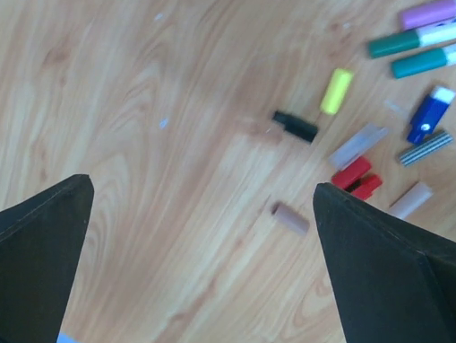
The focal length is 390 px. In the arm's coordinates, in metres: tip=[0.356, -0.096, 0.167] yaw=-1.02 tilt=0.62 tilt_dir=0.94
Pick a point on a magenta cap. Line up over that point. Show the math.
Magenta cap: at (439, 10)
Spot straight below the gripper: (258, 103)
Offset right in the picture ~ 0.110 m
Offset up in the picture ~ 0.068 m
Picture right, in the arm's axes = (cos(yaw), sin(yaw)) = (cos(-1.02), sin(-1.02)) = (0.523, -0.852)
Picture up, in the arm's axes = (-sin(yaw), cos(yaw)) = (0.852, 0.523)
Move = offset right * picture right + offset up * picture up = 0.110 * (0.523, -0.852) + 0.068 * (0.852, 0.523) = (0.115, -0.058) m
Target = tip + move = (0.356, -0.096) + (0.115, -0.058) = (0.471, -0.154) m
Distance to move = sqrt(0.115**2 + (-0.058)**2) = 0.129 m
Lined up before the move (within 0.02 m)? 0.129 >= 0.02, so no
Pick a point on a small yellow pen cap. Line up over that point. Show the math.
Small yellow pen cap: at (341, 79)
Spot straight below the gripper: (258, 103)
Offset right in the picture ~ 0.057 m
Offset up in the picture ~ 0.022 m
Picture right, in the arm's axes = (cos(yaw), sin(yaw)) = (cos(-1.02), sin(-1.02)) = (0.523, -0.852)
Picture up, in the arm's axes = (-sin(yaw), cos(yaw)) = (0.852, 0.523)
Move = offset right * picture right + offset up * picture up = 0.057 * (0.523, -0.852) + 0.022 * (0.852, 0.523) = (0.049, -0.037) m
Target = tip + move = (0.356, -0.096) + (0.049, -0.037) = (0.405, -0.133) m
Distance to move = sqrt(0.049**2 + (-0.037)**2) = 0.061 m
Lined up before the move (within 0.02 m)? 0.061 >= 0.02, so no
